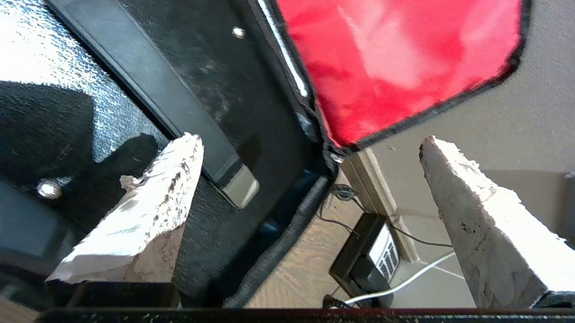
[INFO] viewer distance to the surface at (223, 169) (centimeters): 20.8
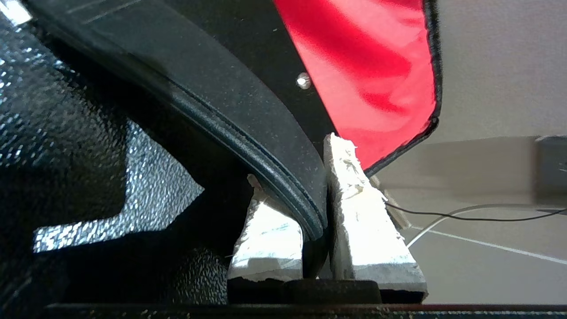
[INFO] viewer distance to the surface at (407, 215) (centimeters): 58.7
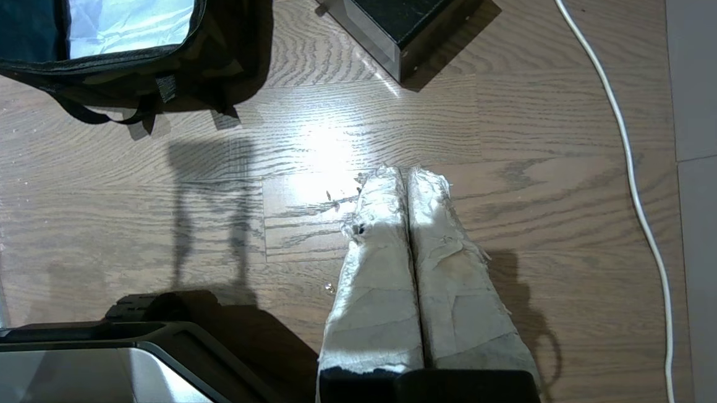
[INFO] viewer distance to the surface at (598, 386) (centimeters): 54.2
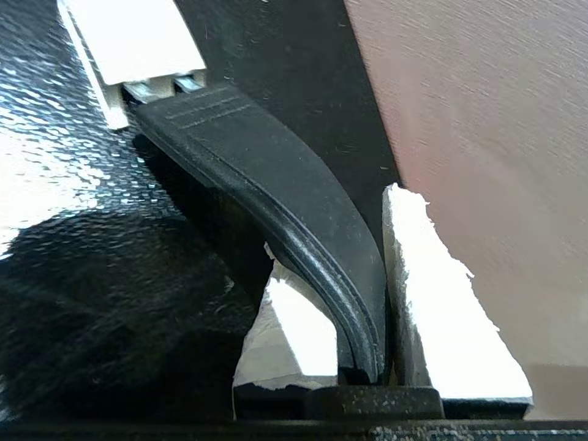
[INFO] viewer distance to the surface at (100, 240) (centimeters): 12.5
